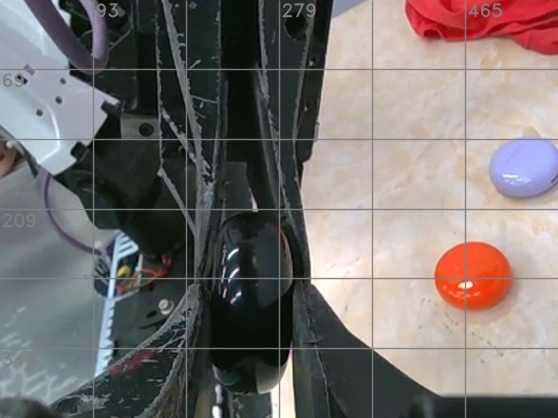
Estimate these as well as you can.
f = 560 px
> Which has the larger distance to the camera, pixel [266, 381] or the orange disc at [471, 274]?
orange disc at [471, 274]
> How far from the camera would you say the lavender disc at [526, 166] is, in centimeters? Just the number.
39.7
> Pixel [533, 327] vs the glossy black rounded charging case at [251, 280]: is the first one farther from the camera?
Yes
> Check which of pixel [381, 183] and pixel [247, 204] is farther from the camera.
pixel [381, 183]
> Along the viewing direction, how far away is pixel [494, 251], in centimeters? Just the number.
36.8
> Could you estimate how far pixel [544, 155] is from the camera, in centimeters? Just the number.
39.5
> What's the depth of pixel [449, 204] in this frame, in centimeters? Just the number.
43.4
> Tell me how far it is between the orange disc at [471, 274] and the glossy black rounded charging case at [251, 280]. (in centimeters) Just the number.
26.9
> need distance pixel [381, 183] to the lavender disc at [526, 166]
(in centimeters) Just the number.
12.2
